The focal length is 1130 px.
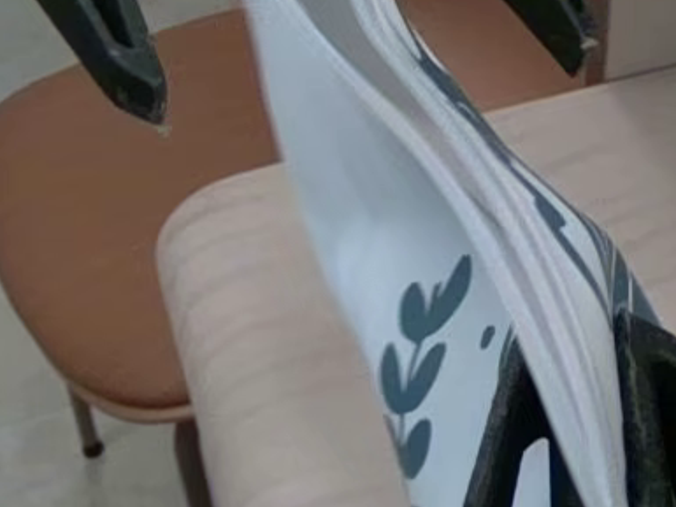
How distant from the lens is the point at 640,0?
17.95 inches

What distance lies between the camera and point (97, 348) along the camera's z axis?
823 millimetres

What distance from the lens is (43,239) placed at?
92.1cm

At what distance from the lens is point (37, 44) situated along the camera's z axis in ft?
7.023

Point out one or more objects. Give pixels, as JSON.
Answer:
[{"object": "bag", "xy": [388, 151]}]

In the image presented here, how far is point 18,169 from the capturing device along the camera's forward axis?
0.992 metres
